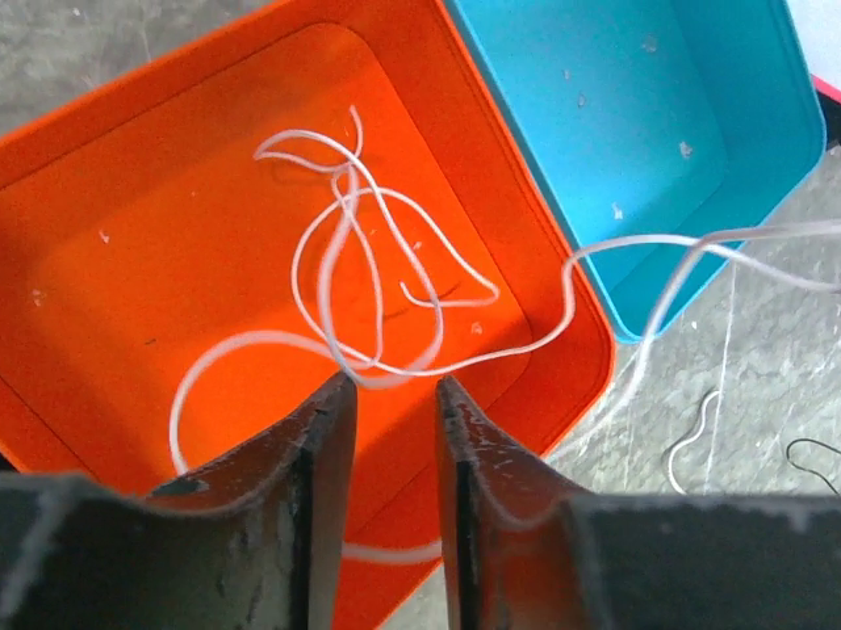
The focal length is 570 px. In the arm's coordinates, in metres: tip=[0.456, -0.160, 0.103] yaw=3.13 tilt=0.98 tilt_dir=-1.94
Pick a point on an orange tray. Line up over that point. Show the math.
Orange tray: at (33, 223)
Where the gripper would land: (299, 360)
Gap right in the image ≈ -0.092 m
Gap up in the image ≈ 0.048 m
Image right, in the arm's axes = (cos(yaw), sin(yaw)) = (cos(3.13), sin(3.13)) = (-1.000, 0.012)
Image up, in the arm's axes = (-sin(yaw), cos(yaw)) = (-0.012, -1.000)
Move = gap right × image right + gap up × image up = -0.092 × (-1.000, 0.012) + 0.048 × (-0.012, -1.000) = (0.091, -0.049) m
New position = tip + move = (0.456, -0.160) + (0.091, -0.049) = (0.547, -0.209) m
Length of the move = √(0.091² + (-0.049)²) = 0.103 m
Lined up before moving (within 0.02 m)? 0.103 ≥ 0.02, so no
